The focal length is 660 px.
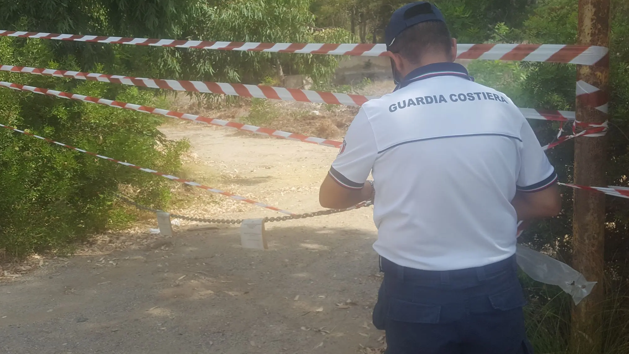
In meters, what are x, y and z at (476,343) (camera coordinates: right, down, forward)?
(0.53, 0.55, 2.19)

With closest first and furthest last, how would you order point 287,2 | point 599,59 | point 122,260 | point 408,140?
point 408,140
point 599,59
point 122,260
point 287,2

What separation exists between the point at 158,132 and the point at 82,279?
9.69 ft

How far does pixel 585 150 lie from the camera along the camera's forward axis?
3.21m

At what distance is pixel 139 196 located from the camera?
26.2 ft

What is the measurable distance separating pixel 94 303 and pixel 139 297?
35 centimetres

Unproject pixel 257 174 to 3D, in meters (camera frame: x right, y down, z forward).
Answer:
(-0.99, -0.05, 11.49)

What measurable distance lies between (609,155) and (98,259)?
490cm

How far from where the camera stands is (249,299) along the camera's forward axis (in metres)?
5.40

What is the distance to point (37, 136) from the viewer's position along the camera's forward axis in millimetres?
6539

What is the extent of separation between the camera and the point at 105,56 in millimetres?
8658

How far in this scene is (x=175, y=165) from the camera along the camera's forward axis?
9.04m

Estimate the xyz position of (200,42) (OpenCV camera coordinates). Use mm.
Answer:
(-761, -902, 4429)

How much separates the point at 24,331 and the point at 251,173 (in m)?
6.90

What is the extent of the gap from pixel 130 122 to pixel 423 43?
596 cm

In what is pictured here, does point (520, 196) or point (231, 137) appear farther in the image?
point (231, 137)

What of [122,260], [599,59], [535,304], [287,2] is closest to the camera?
[599,59]

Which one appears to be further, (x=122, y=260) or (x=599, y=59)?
(x=122, y=260)

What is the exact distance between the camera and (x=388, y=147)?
2.18m

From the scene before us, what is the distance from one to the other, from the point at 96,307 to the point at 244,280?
4.09ft

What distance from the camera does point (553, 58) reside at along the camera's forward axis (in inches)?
122

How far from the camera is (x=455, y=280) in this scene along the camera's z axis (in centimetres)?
215
